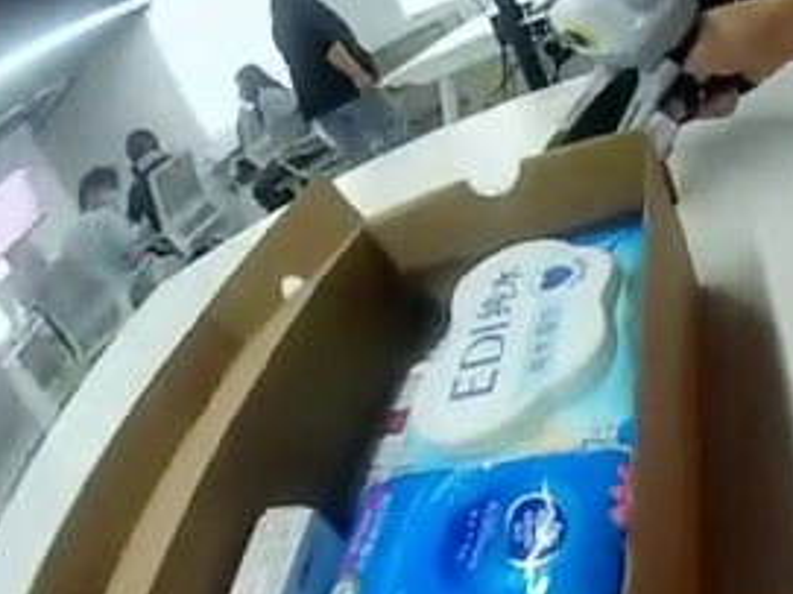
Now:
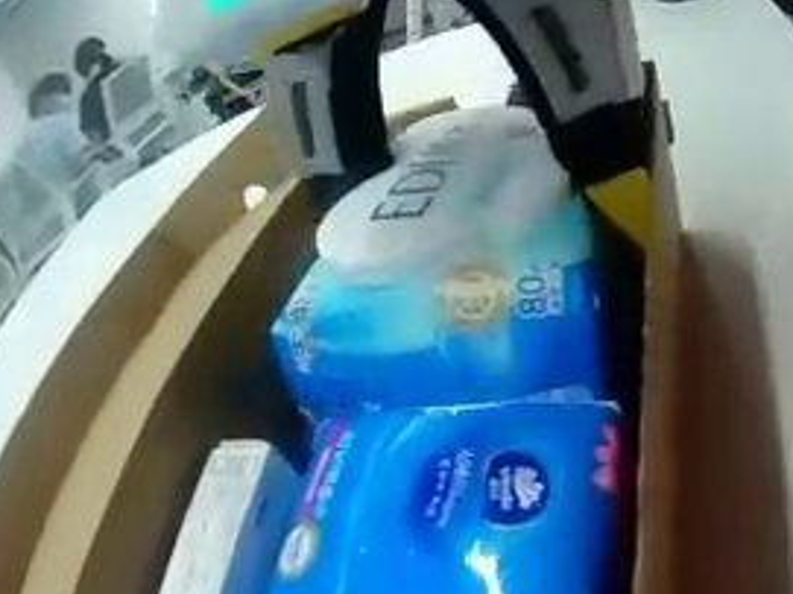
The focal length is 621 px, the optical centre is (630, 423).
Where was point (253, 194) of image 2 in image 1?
[289, 284]
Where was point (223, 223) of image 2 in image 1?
[265, 311]
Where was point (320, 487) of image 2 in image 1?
[362, 544]
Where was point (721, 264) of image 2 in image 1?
[739, 312]
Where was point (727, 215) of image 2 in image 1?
[744, 264]
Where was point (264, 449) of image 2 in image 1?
[307, 513]
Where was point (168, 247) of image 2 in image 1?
[216, 333]
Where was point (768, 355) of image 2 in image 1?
[790, 394]
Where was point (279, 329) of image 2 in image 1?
moved
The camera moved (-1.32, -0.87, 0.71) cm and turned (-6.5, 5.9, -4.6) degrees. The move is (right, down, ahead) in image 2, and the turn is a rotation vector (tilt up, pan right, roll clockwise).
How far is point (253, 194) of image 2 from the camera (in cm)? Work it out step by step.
Match in image 1: (289, 284)
Lens distortion: too large to triangulate
Depth by eye ~ 27.9 cm
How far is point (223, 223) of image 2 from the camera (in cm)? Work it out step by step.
Match in image 1: (265, 311)
Lens distortion: too large to triangulate
Depth by eye ~ 29.3 cm
